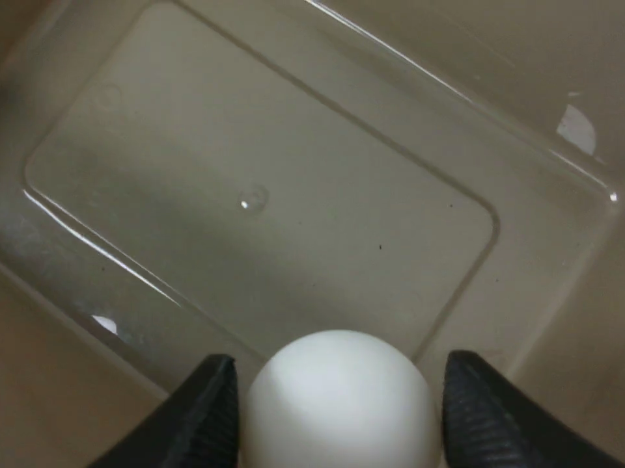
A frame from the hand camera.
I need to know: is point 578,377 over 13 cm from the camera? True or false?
True
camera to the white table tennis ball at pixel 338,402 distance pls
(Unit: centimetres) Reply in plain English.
The camera is 10.0 cm from the white table tennis ball at pixel 338,402.
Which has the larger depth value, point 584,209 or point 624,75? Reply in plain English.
Point 584,209 is farther.
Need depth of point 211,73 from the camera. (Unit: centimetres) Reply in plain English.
24.8 cm from the camera.
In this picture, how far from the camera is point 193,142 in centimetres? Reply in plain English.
Its depth is about 24.2 cm.
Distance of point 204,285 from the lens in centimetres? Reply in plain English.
It's 23.1 cm away.
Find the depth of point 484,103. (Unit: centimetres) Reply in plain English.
Somewhere near 23.8 cm.
